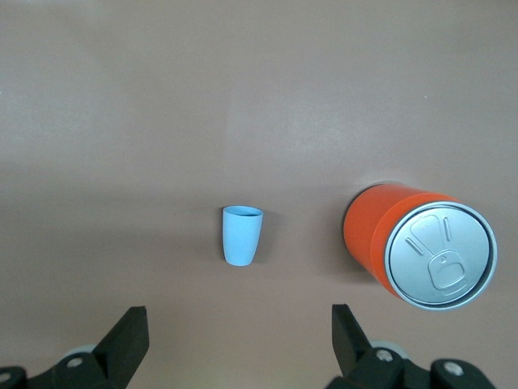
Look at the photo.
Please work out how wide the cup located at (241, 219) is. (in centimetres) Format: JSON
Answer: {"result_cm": 7.1}
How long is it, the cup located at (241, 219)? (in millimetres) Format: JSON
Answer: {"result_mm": 119}
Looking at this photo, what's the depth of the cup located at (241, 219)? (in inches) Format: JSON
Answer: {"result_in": 22.9}
